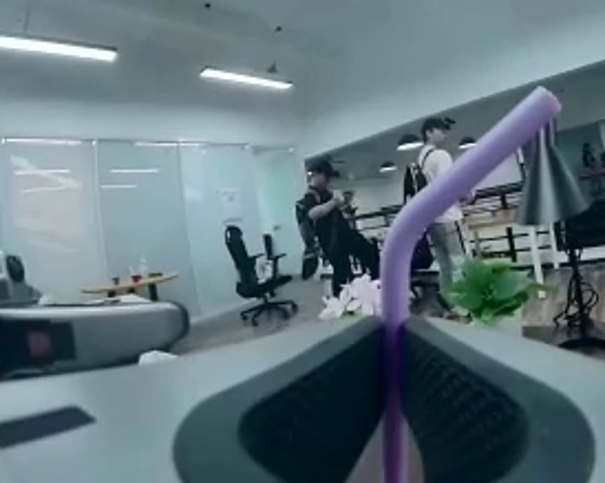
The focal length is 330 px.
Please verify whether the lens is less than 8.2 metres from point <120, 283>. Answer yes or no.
Yes.

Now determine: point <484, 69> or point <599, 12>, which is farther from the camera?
Point <484, 69>.

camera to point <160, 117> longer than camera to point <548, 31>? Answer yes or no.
Yes.

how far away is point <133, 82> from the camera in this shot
4.17 metres.

